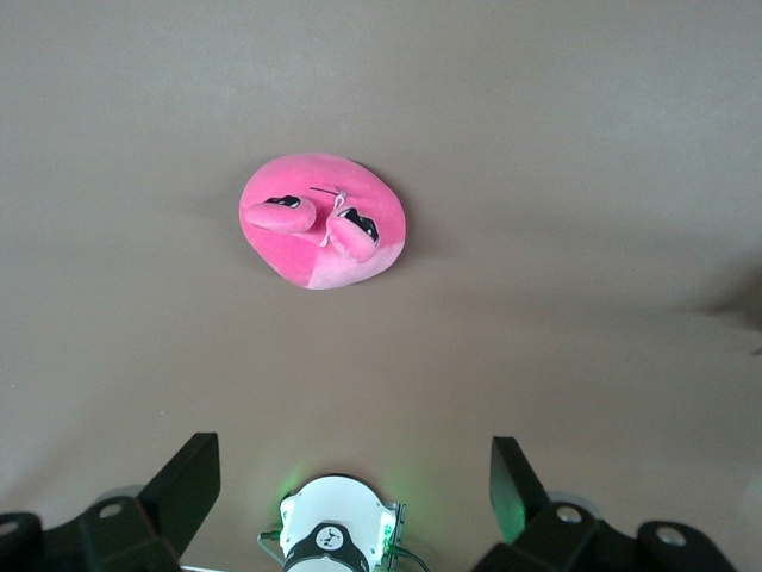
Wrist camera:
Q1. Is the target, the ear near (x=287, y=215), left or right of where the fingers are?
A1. left

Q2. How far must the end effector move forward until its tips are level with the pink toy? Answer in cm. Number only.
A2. 28.6

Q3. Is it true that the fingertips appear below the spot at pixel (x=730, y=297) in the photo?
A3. yes

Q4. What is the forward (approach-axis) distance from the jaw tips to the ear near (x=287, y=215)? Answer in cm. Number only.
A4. 25.0

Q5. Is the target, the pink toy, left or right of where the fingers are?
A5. left

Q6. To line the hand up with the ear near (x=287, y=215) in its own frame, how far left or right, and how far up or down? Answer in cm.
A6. left 7.5; up 10.7

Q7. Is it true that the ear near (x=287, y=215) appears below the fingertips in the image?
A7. no

